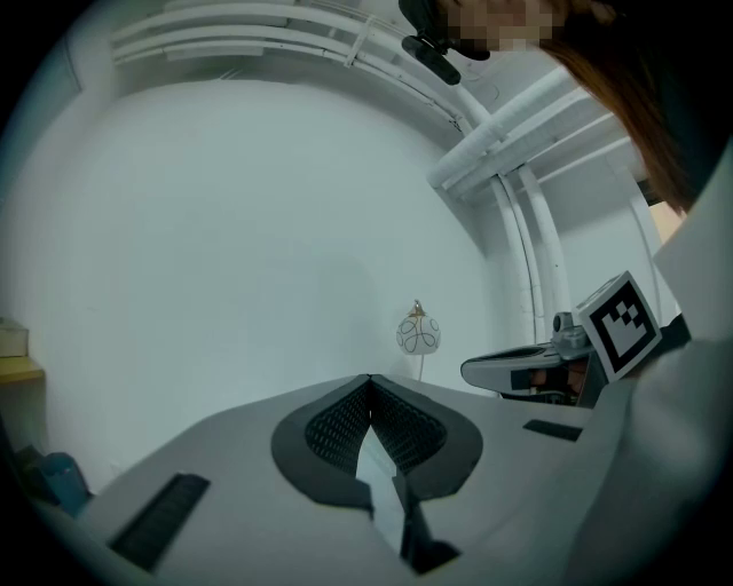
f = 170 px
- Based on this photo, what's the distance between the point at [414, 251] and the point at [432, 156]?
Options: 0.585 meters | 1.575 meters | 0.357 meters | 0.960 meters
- 0.960 meters
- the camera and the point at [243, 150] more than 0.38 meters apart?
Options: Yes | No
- Yes
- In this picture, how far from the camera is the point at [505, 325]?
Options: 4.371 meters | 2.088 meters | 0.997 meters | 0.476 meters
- 0.997 meters
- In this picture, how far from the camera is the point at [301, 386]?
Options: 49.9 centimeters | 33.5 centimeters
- 49.9 centimeters
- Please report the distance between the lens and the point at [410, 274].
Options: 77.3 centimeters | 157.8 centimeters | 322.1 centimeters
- 77.3 centimeters
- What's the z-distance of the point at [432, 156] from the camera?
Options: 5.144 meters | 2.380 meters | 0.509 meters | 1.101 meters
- 1.101 meters
